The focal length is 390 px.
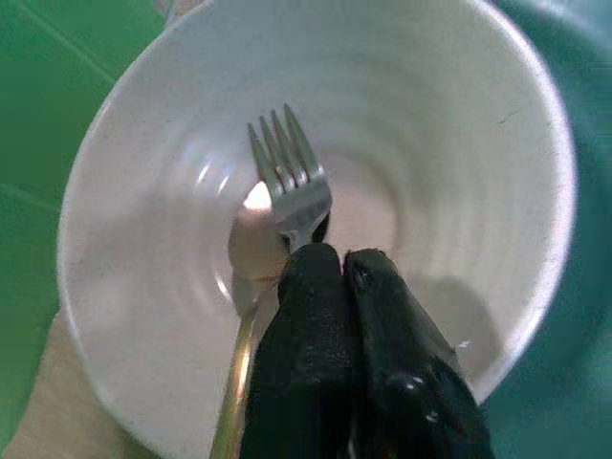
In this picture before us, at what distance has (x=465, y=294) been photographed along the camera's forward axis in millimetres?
112

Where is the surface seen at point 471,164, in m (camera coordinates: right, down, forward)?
(0.051, -0.020, 0.122)

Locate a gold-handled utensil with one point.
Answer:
[234,401]

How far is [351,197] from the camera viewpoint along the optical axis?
16.2 cm

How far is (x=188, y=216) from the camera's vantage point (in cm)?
17.5

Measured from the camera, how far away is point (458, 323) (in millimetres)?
107

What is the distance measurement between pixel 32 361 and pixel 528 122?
0.927ft

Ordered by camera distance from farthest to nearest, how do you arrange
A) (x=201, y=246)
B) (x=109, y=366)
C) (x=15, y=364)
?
(x=15, y=364) > (x=201, y=246) > (x=109, y=366)

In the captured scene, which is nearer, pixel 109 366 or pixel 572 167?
pixel 572 167

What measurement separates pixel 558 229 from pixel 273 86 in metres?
0.118

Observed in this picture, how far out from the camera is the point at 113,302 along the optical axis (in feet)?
0.481

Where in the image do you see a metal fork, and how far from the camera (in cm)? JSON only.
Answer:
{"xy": [292, 191], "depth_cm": 16.9}

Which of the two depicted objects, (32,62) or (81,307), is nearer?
(81,307)

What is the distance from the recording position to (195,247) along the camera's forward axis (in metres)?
0.175

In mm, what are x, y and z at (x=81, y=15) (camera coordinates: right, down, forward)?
(-123, -117, 212)

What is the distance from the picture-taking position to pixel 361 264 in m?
0.083

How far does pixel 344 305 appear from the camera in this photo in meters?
0.071

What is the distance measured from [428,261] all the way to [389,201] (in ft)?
0.105

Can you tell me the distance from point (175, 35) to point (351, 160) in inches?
3.29
